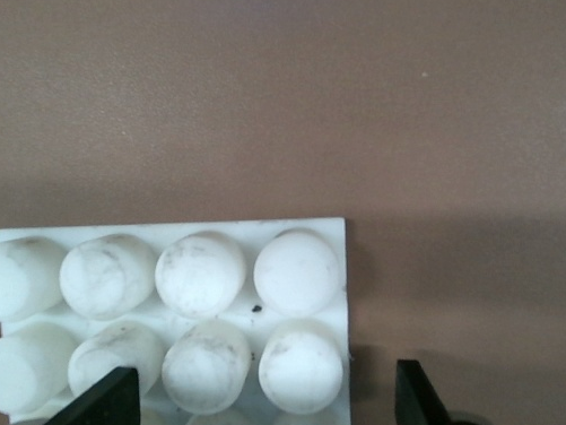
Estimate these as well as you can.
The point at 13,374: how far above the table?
0.9 in
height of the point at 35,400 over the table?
0.8 in
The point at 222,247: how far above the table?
0.7 in
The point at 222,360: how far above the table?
0.9 in
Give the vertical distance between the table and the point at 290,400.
0.9 in
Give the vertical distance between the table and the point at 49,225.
0.0 in
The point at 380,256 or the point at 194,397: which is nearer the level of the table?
The point at 380,256
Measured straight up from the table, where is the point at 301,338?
0.8 in
